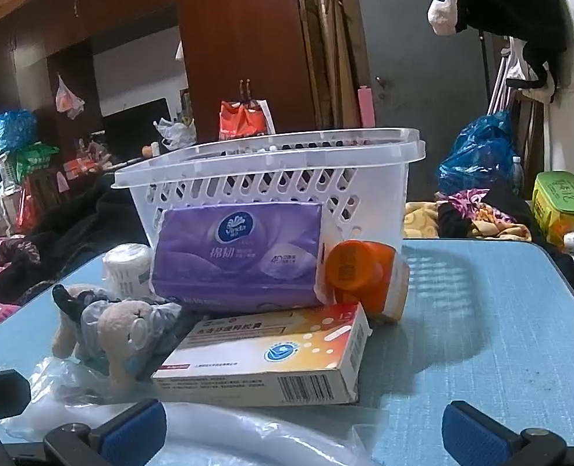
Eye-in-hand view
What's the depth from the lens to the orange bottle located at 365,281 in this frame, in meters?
About 0.3 metres

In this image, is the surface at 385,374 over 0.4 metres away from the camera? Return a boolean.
False

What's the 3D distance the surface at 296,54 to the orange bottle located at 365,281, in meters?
About 2.4 metres

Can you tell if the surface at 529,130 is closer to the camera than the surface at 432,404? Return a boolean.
False

